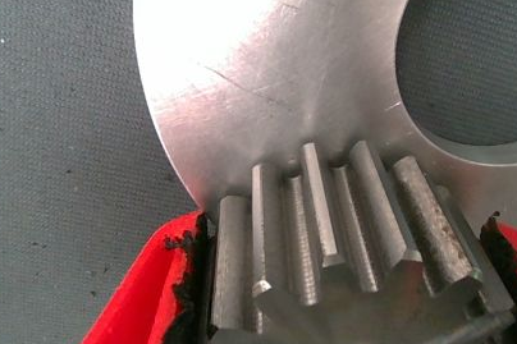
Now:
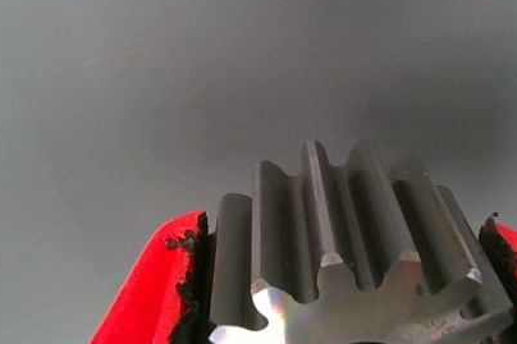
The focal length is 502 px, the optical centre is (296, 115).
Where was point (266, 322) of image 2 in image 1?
moved
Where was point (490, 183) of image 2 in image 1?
out of view
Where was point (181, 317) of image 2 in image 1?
on the gripper
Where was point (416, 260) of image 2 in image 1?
on the gripper
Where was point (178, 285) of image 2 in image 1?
on the gripper
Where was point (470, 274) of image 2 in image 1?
on the gripper
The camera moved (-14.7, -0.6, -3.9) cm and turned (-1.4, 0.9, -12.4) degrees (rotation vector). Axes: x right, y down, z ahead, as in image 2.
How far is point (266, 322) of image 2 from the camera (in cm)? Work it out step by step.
Match in image 1: it moved, so can't triangulate
Depth: about 7.0 cm
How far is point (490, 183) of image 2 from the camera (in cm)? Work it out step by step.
Match in image 1: out of view, so can't triangulate
Depth: about 14.6 cm
